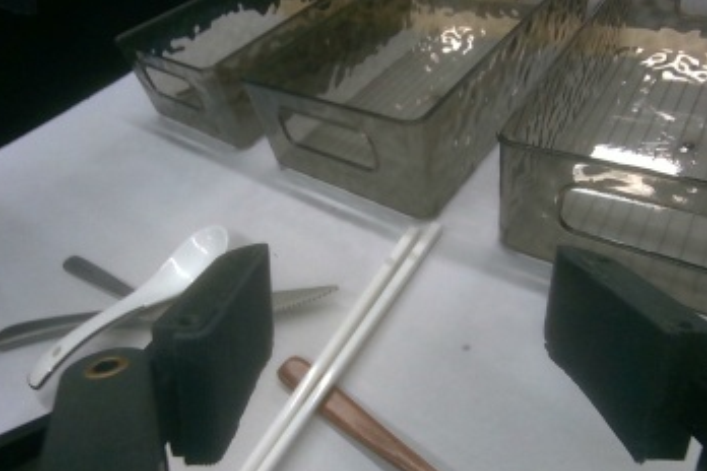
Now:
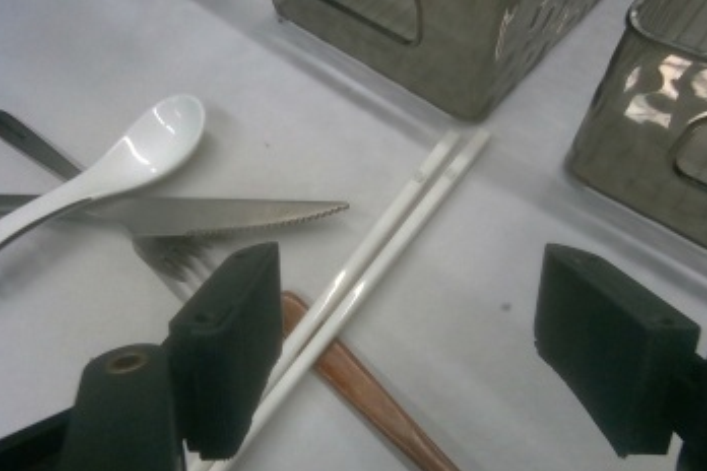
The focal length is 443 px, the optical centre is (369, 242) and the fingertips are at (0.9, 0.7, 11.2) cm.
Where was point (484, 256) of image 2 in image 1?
[446, 312]
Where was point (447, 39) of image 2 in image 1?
[396, 164]
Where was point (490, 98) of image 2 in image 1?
[436, 200]
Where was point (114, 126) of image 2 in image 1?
[161, 255]
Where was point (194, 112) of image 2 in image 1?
[221, 237]
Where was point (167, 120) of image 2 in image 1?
[201, 244]
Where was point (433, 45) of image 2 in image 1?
[388, 169]
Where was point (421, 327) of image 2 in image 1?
[401, 371]
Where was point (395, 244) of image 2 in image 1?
[376, 310]
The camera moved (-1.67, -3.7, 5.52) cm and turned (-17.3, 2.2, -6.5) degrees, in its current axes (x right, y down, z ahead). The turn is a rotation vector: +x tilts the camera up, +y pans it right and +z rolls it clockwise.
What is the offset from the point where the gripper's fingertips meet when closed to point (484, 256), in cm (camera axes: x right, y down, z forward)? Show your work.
In image 1: (446, 312)
Lens distortion: small
Without the rotation = (446, 312) rotated by (17.3, -2.2, 6.5) degrees = (427, 185)
Disparity in y = 185 − 256 = -71 px
Pixels from centre = 185 − 242 = -57 px
Depth = (focal length × move down − pixels from centre × move ahead) / disparity = (443 × (-3.7) − (-57) × 5.52) / (-71) = (-1639.1 − (-314.64)) / (-71) = -1324.46 / (-71) = 18.7 cm
Right of the camera = (x − centre x) × depth / focal length = (484 − 369) × 18.7 / 443 = 4.9 cm
Down from the camera = (y − centre y) × depth / focal length = (256 − 242) × 18.7 / 443 = 0.6 cm
Offset = (right, down, depth) − fingertips = (4.9, 0.6, 18.7) − (0.9, 0.7, 11.2) = (4.0, -0.1, 7.5) cm
Would closing now pinch that exact spot? no
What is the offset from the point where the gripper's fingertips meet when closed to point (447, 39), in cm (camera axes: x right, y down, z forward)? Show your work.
In image 1: (396, 164)
Lens distortion: small
Without the rotation = (396, 164) rotated by (17.3, -2.2, 6.5) degrees = (399, 17)
Disparity in x = 399 − 447 = -48 px
Pixels from centre = 399 − 369 = 30 px
Depth = (focal length × move right − pixels from centre × move ahead) / disparity = (443 × (-1.67) − 30 × 5.52) / (-48) = (-739.81 − 165.6) / (-48) = -905.41 / (-48) = 18.9 cm
Right of the camera = (x − centre x) × depth / focal length = (447 − 369) × 18.9 / 443 = 3.3 cm
Down from the camera = (y − centre y) × depth / focal length = (39 − 242) × 18.9 / 443 = -8.7 cm
Offset = (right, down, depth) − fingertips = (3.3, -8.7, 18.9) − (0.9, 0.7, 11.2) = (2.4, -9.4, 7.7) cm
Would closing now pinch that exact spot? no
